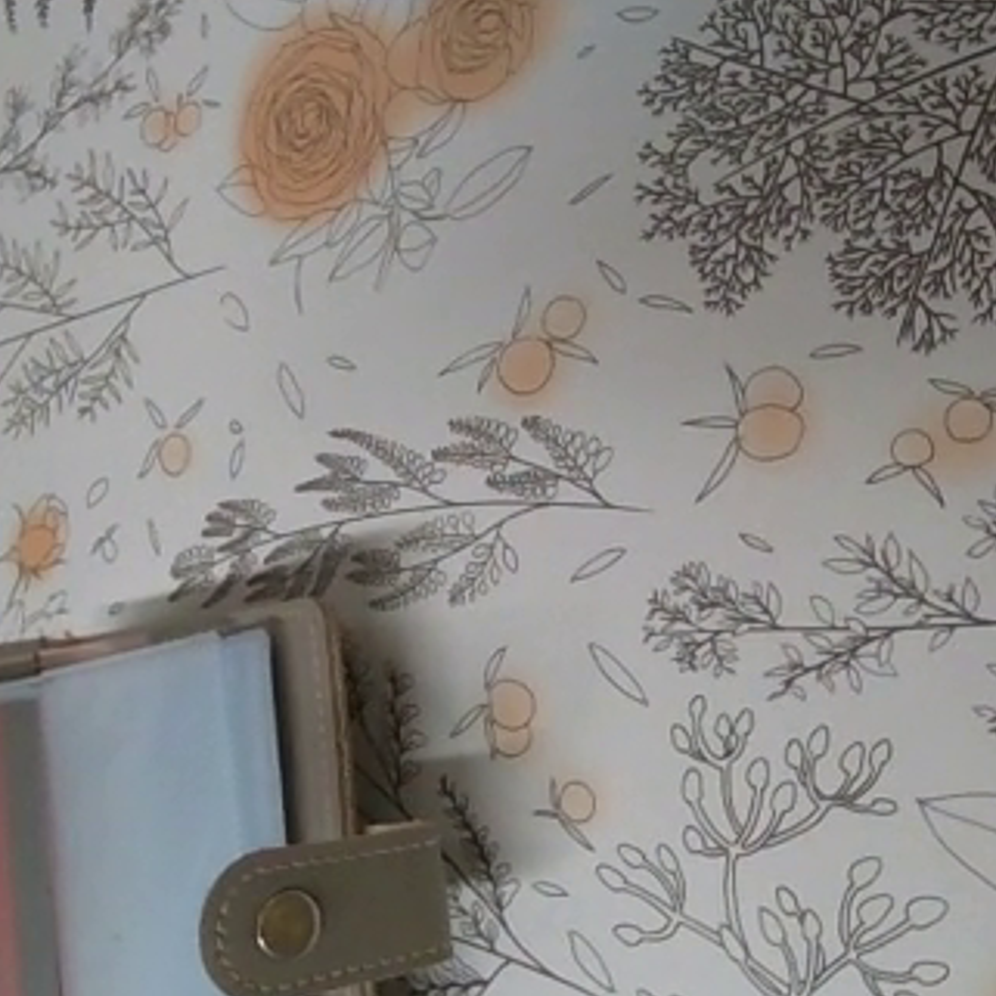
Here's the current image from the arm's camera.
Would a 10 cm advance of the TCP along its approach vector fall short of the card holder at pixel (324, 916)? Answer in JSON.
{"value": false}
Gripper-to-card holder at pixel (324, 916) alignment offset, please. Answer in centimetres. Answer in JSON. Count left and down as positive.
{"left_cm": 2.9, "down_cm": 6.9}
